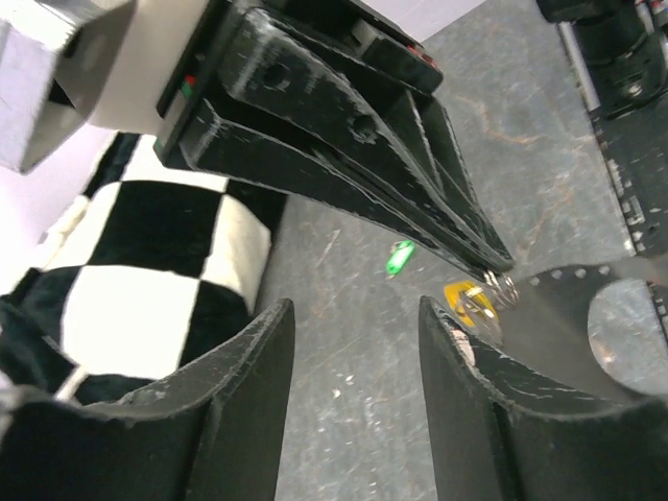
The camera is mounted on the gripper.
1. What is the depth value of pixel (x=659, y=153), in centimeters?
41.3 cm
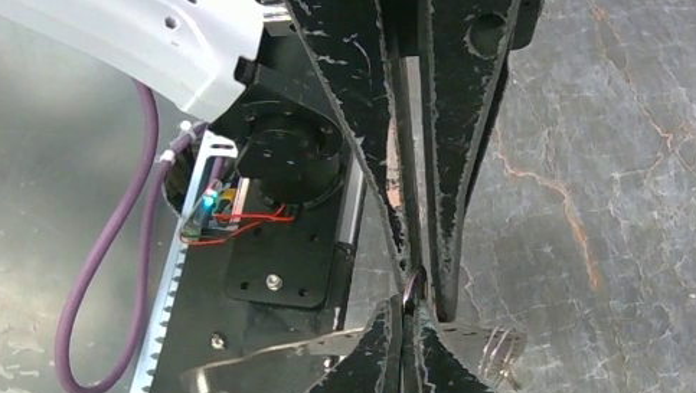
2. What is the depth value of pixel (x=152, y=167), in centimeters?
48.6 cm
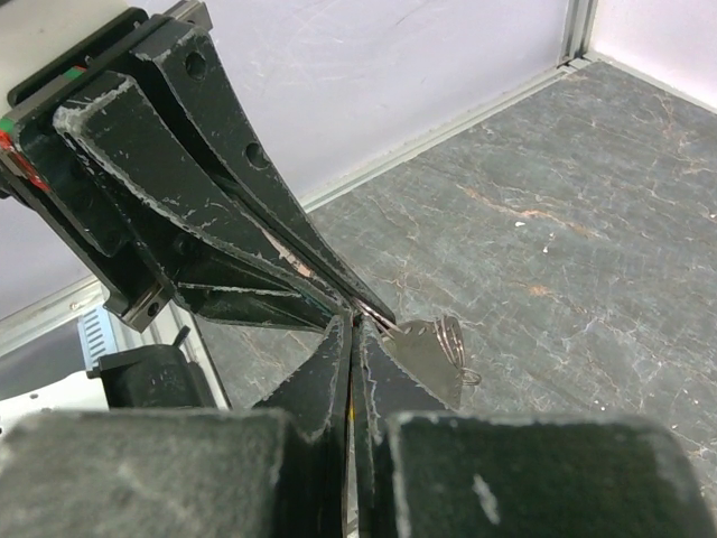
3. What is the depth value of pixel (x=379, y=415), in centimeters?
7.4 cm
